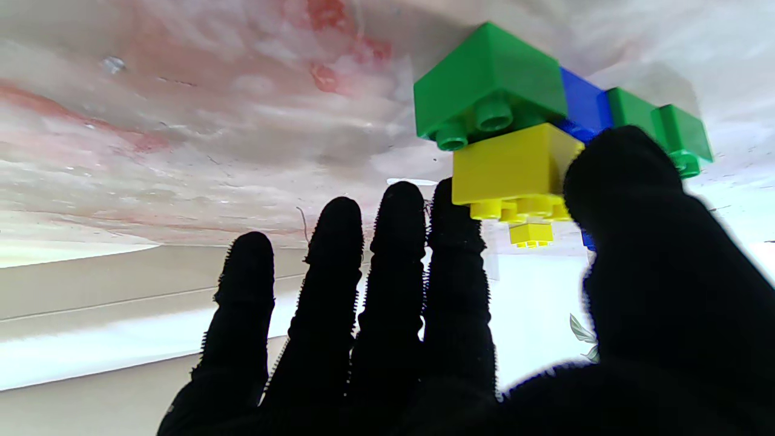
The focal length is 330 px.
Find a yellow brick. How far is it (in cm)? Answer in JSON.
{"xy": [531, 235], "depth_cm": 35.3}
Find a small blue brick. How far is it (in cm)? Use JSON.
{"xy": [590, 118], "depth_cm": 10.5}
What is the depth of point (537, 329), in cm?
66.4
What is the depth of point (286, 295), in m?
0.484
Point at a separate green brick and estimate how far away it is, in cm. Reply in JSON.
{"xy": [491, 92], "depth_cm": 8.3}
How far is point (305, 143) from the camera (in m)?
0.151
